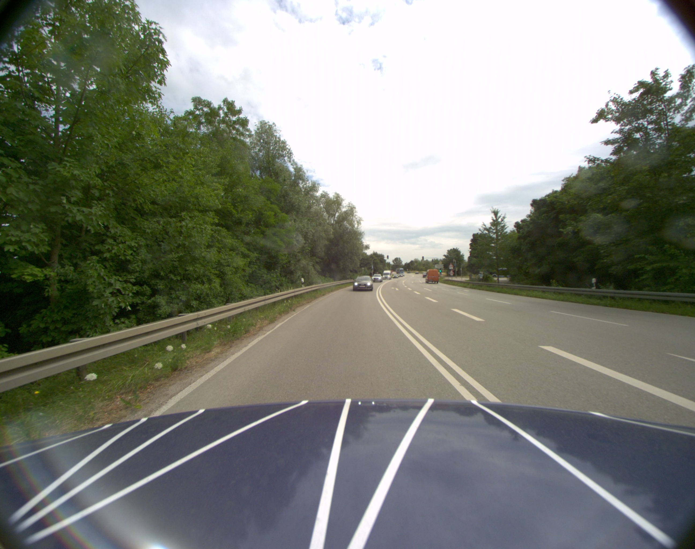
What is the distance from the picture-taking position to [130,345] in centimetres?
354

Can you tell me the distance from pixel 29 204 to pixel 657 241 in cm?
2151

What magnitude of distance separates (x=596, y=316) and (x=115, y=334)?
15353 mm

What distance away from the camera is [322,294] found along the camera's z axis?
18.8 metres

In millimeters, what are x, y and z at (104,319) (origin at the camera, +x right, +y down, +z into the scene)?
(-4526, 776, 4528)

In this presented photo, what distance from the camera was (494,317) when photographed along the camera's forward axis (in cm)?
929

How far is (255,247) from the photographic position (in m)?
14.1

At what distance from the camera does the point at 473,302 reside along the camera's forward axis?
14.6 meters

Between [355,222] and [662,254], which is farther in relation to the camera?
[355,222]

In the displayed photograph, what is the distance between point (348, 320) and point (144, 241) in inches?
250

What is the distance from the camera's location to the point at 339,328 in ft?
24.9

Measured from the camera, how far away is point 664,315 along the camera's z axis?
9.51 meters

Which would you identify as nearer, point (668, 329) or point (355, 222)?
point (668, 329)

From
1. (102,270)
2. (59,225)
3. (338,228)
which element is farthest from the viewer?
(338,228)

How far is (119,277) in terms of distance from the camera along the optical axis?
563 centimetres

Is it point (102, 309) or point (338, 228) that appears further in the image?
point (338, 228)

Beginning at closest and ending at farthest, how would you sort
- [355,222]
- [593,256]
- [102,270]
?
1. [102,270]
2. [593,256]
3. [355,222]

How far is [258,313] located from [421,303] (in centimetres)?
915

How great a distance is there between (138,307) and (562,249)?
30.6 m

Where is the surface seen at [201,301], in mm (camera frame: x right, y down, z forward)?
(-5081, 825, 8431)

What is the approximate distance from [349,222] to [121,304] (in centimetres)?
2905

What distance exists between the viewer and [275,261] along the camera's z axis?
1432 cm

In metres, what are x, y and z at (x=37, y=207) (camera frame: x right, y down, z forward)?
(-4.88, -1.09, 3.83)
